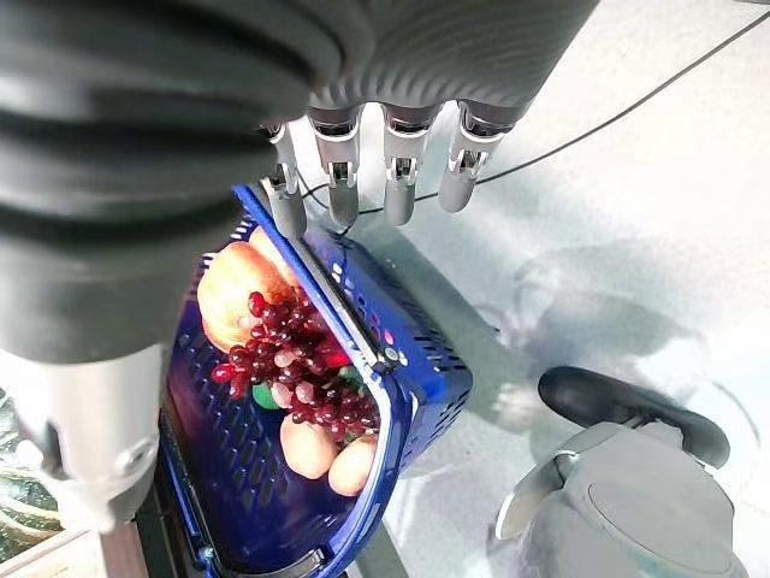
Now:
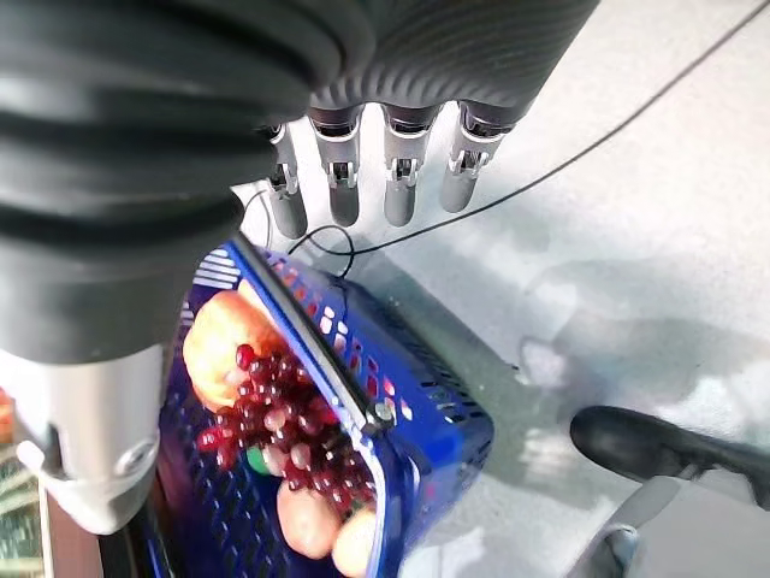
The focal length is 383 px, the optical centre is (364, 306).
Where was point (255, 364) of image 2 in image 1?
[267, 310]
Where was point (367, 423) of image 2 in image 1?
[378, 361]
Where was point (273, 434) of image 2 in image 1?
[282, 371]
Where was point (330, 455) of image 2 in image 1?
[331, 394]
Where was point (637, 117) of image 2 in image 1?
[636, 105]
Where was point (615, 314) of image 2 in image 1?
[590, 289]
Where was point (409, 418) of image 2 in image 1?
[405, 365]
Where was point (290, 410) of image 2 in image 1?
[300, 351]
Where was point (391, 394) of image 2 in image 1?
[391, 344]
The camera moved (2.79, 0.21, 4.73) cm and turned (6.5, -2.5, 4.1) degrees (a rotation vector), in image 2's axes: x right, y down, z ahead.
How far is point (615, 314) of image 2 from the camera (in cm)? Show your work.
In image 1: (590, 289)
Lens distortion: small
With the camera's turn undone = (590, 289) rotated by (-6.5, 2.5, -4.1) degrees = (613, 315)
Disparity in x = 613 - 615 = -2 px, too small to triangulate
Depth: about 52.1 cm
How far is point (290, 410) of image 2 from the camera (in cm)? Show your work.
In image 1: (300, 351)
Lens distortion: small
With the camera's turn undone = (300, 351) rotated by (-6.5, 2.5, -4.1) degrees = (321, 399)
Disparity in x = 321 - 290 = 31 px
Pixels from centre = 321 - 364 = -43 px
Depth = (focal length * move right - pixels from centre * move ahead) / disparity = (383 * 2.79 - (-43) * 4.73) / 31 = (1068.57 - (-203.39)) / 31 = 1271.96 / 31 = 41.0 cm
